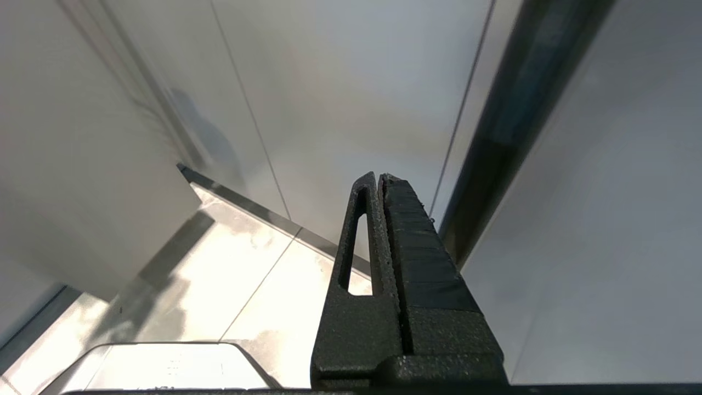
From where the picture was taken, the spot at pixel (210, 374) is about 21.6 inches away.
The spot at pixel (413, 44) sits 12.7 inches from the camera.
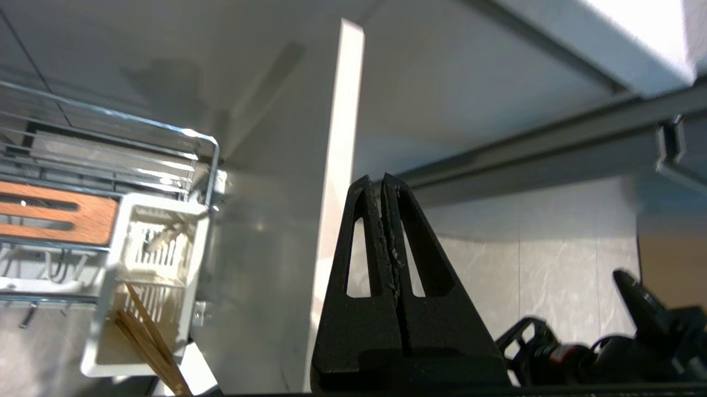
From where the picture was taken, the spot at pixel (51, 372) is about 28.9 inches away.
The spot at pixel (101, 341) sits 12.9 inches from the camera.
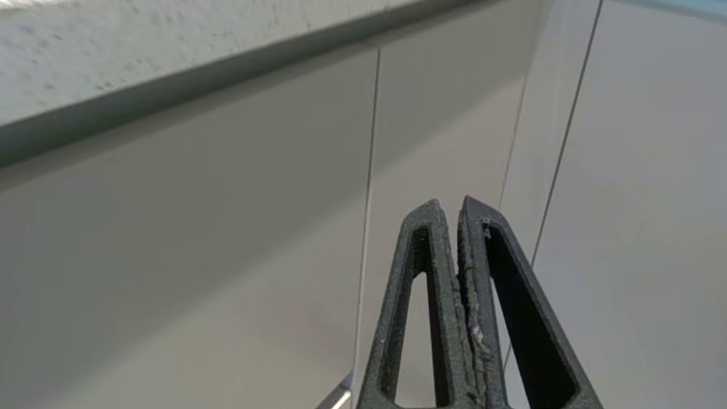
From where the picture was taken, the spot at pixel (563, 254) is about 33.1 inches away.
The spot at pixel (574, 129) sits 30.1 inches from the camera.
